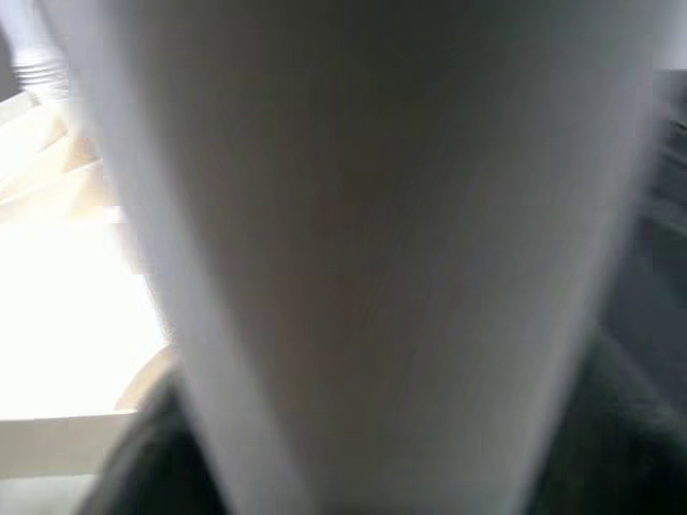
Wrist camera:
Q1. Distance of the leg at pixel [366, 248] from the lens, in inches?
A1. 2.0 in

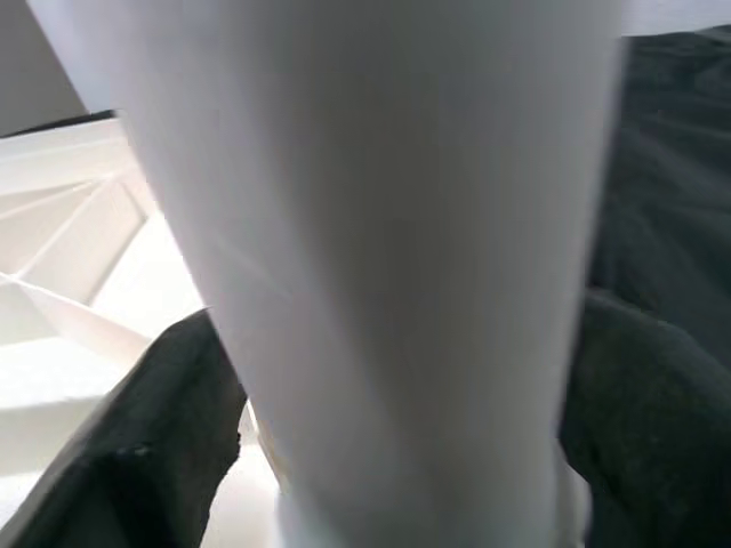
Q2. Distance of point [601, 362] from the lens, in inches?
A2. 2.7 in

